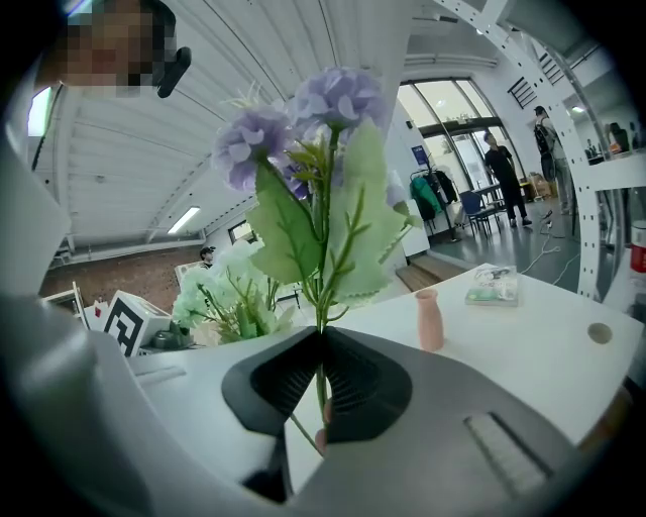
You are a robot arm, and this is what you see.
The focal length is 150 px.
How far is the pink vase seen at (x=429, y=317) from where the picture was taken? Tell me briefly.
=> The distance between the lens and the pink vase seen at (x=429, y=317) is 0.9 feet.
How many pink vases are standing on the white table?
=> There is one pink vase on the table.
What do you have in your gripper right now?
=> I'm holding the stem of an artificial-looking flower with purple blooms and green leaves.
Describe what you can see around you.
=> I'm in a large indoor space with a white ribbed ceiling, and my gripper is holding a purple flower over a white table. A small pink vase and a clear plastic packet are on the table, with more pale flowers to the left. In the background there are people, a rack of clothes, a chair and tall windows.
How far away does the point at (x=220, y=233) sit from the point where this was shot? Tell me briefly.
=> In this image, the depth of the point at (x=220, y=233) is roughly 12.6 feet.
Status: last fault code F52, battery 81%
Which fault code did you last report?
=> Fault code F52.
